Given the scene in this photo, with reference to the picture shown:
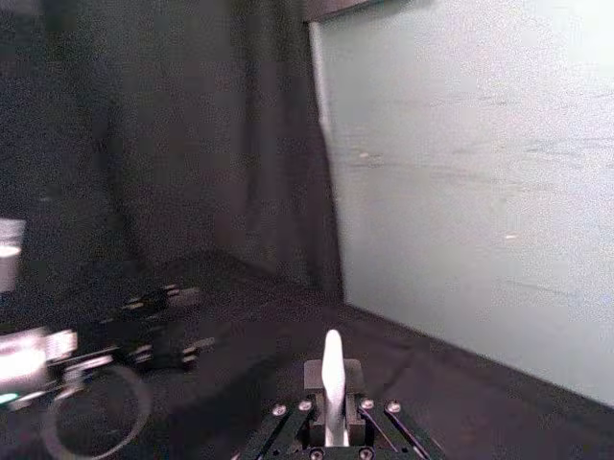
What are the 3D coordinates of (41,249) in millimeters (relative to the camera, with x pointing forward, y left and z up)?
(702, 496, -36)

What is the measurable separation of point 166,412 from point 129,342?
0.415ft

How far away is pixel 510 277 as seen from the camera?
0.71 metres

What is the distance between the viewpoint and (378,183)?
2.819 feet

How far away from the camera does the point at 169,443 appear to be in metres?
0.40

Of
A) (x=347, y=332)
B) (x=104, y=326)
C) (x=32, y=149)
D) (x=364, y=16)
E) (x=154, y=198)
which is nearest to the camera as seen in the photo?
(x=104, y=326)

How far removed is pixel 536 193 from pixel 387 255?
358mm

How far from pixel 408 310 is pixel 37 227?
0.80 meters

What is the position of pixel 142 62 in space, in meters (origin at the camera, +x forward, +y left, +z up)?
(0.728, 0.318, 0.327)

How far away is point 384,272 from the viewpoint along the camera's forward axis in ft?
3.05

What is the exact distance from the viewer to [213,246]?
3.014 feet

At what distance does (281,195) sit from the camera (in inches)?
36.65

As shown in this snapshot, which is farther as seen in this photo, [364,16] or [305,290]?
[364,16]

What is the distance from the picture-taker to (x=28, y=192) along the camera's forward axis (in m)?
0.67

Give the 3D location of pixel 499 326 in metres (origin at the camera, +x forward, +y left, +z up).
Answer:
(0.759, -0.391, -0.194)

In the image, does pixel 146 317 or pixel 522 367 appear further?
pixel 522 367

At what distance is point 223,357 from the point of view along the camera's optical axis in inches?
20.42

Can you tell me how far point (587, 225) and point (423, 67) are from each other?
38.9 cm

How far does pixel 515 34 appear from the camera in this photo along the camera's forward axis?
582 millimetres

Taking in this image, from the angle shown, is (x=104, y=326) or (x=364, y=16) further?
(x=364, y=16)

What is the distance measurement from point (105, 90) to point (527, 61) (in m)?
0.73

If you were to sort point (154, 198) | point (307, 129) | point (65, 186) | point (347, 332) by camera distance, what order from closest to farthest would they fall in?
point (347, 332), point (65, 186), point (154, 198), point (307, 129)

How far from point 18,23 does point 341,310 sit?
0.69m
